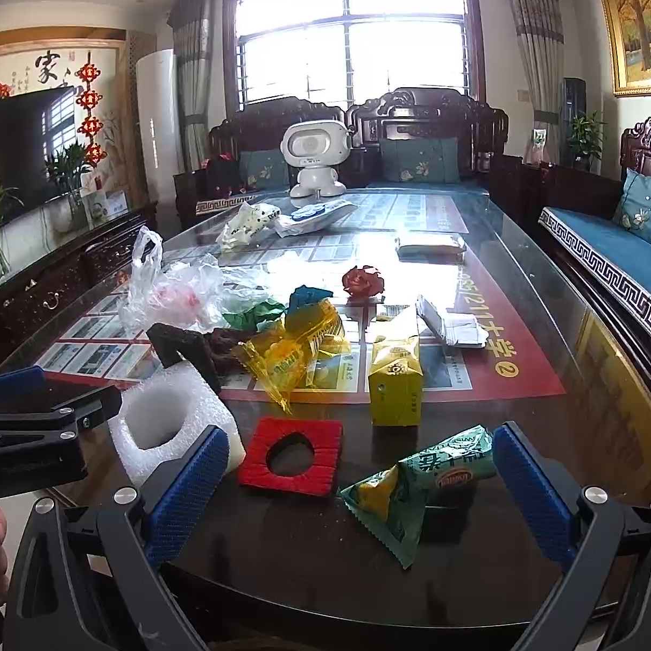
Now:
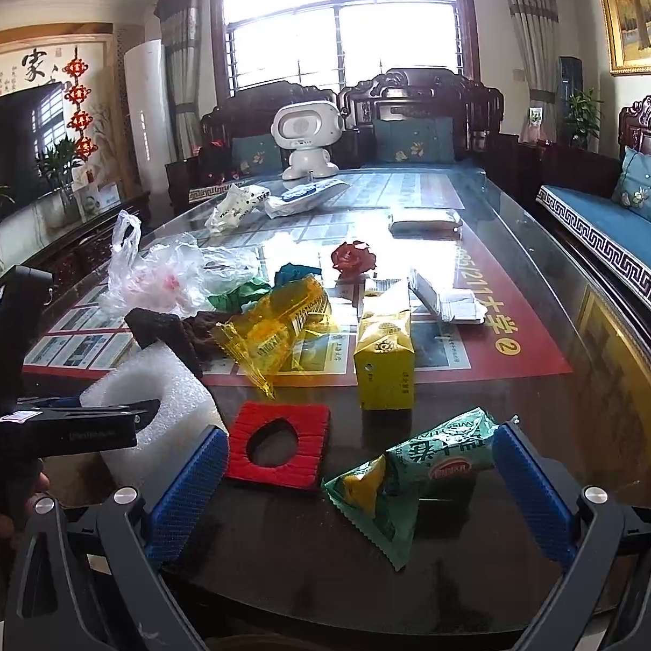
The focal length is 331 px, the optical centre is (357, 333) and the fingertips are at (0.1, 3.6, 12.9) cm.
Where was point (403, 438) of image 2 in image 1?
[412, 451]
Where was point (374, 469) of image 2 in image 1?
[387, 478]
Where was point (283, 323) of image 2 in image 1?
[300, 343]
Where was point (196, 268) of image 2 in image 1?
[216, 287]
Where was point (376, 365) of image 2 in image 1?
[388, 385]
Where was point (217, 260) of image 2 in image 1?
[233, 279]
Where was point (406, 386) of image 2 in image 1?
[414, 405]
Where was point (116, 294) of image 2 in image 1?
[137, 308]
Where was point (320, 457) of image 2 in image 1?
[335, 468]
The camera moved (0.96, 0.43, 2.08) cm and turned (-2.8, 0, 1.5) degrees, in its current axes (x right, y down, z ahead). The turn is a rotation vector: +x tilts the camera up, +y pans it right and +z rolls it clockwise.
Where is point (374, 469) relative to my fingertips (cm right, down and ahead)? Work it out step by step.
In image 1: (387, 478)
Lens distortion: too large to triangulate
Estimated depth ≈ 14.1 cm
Right of the camera ≈ 0.7 cm
Down from the camera ≈ 6.2 cm
From the fingertips = (right, down, depth) − fingertips = (0.7, 6.2, 14.1) − (0.1, 3.6, 12.9) = (0.6, 2.6, 1.2) cm
Between the fingers? no
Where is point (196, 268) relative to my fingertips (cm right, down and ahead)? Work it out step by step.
In image 1: (216, 287)
Lens distortion: too large to triangulate
Estimated depth ≈ 28.8 cm
Right of the camera ≈ -15.5 cm
Down from the camera ≈ -6.3 cm
From the fingertips = (right, down, depth) − fingertips = (-15.5, -6.3, 28.8) − (0.1, 3.6, 12.9) = (-15.6, -9.9, 15.9) cm
Between the fingers? no
